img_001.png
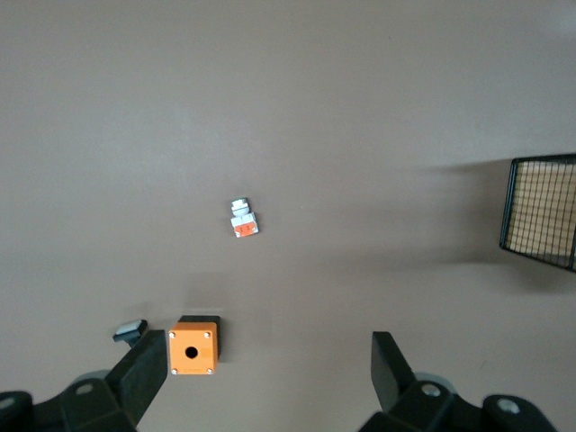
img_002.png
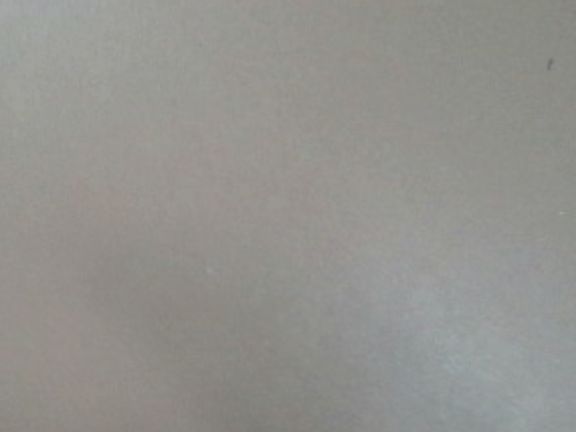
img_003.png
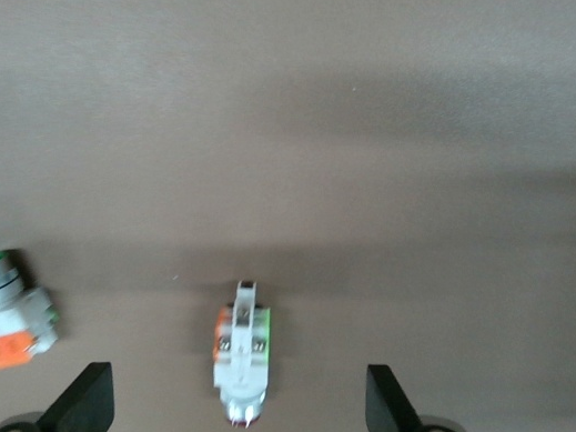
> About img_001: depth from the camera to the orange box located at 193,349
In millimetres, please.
584 mm.
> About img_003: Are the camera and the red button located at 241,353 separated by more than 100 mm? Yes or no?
Yes.
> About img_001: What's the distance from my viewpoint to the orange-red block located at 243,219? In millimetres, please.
578 mm.
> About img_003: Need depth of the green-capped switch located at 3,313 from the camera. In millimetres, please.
229 mm.
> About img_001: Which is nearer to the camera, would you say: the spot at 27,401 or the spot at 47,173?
The spot at 27,401.
